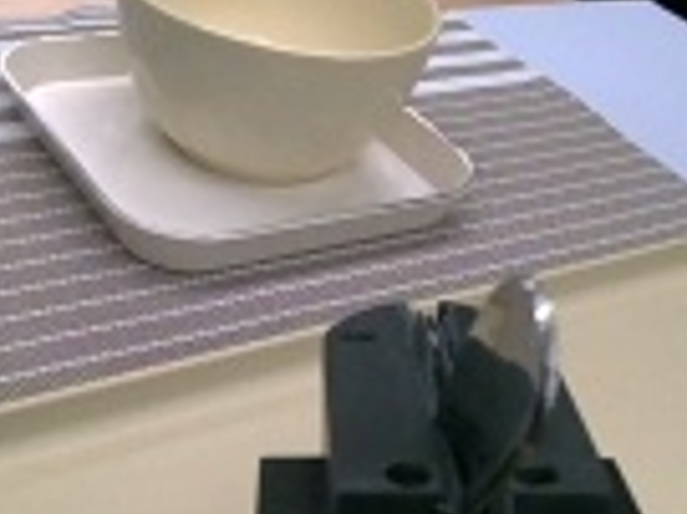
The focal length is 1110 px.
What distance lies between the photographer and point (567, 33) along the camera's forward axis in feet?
2.078

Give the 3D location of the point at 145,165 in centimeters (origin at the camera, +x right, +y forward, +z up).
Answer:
(-7.4, 41.0, 3.3)

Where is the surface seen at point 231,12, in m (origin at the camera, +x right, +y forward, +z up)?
(-0.046, 0.456, 0.098)

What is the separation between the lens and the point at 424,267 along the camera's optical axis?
0.399 m

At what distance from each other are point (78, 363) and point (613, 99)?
13.51 inches

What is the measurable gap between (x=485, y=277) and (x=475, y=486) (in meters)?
0.321

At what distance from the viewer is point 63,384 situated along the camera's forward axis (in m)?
0.309

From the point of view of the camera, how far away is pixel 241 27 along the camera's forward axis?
0.460 metres

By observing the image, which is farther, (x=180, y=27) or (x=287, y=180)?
(x=287, y=180)

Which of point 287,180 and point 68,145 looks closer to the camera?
point 68,145

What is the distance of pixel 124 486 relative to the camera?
27.7 centimetres

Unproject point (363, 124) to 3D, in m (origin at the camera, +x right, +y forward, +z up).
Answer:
(0.007, 0.399, 0.046)

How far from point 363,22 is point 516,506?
1.292 feet

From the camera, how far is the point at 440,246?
413 millimetres

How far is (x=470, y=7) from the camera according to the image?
69.5 cm

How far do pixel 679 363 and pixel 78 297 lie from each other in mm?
201

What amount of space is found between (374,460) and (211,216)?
0.312 meters

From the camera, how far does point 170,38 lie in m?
0.370

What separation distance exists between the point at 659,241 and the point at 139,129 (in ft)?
0.696

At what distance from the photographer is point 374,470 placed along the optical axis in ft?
0.270
